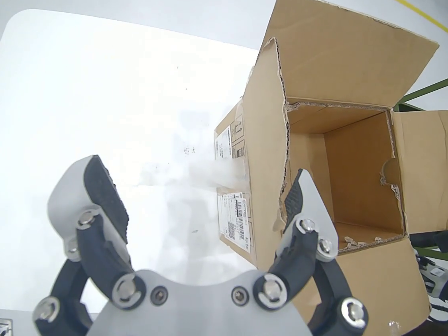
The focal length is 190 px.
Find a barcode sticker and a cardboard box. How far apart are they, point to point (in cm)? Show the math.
Barcode sticker: at (232, 208), depth ≈ 30.2 cm
Cardboard box: at (330, 74), depth ≈ 26.4 cm
Gap in the image plane ≈ 24.1 cm
Depth gap = 30.2 − 26.4 = 3.8 cm
Distance = √(gap in the image plane² + depth gap²) = √(24.1² + 3.8²) = 24.4 cm
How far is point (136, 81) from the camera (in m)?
0.399
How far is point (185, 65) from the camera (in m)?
0.428
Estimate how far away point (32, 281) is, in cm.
30.7
